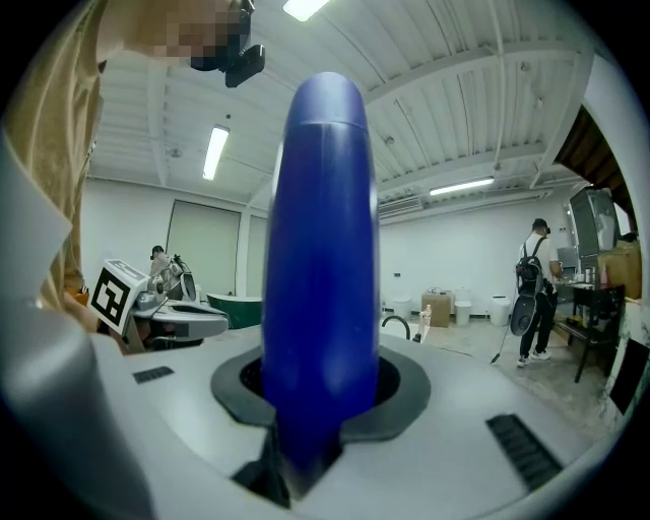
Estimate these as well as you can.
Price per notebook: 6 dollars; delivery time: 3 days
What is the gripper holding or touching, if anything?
A tall blue bottle-like object
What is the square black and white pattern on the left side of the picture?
It is a printed marker on a panel attached to a device.
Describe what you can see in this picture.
A fisheye view shows a tall blue rounded object standing upright close to the camera, in a white room with a beamed ceiling and strip lights. A person in a tan top is close by on the left, and another person with a backpack stands near a dark table on the right. A third person is in the background on the left, near a device with a black and white square marker.
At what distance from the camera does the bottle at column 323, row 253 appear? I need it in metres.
It's about 0.05 meters away.
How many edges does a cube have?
Twelve edges
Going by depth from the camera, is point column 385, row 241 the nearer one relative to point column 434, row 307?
no
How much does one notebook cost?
One notebook costs 6 dollars.
